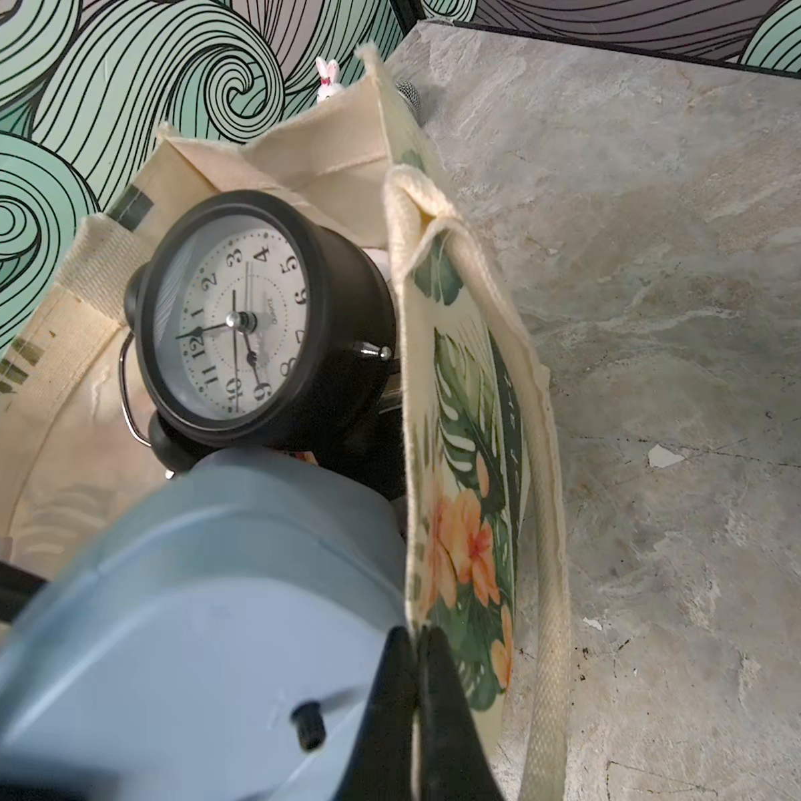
Input: Test item: indicate whether the canvas bag at pixel (463, 430) is located left or right of the gripper. Answer in JSON.
Output: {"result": "right"}
Input: In the wrist camera's image, what's the vertical gap between the canvas bag at pixel (463, 430) and the gripper's pointing direction in cm? Answer in JSON. Use signs: + is down.
Output: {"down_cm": -2.3}
Input: What is the distance between the camera and the canvas bag at pixel (463, 430) in cm? Answer in JSON.
Output: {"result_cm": 12.8}
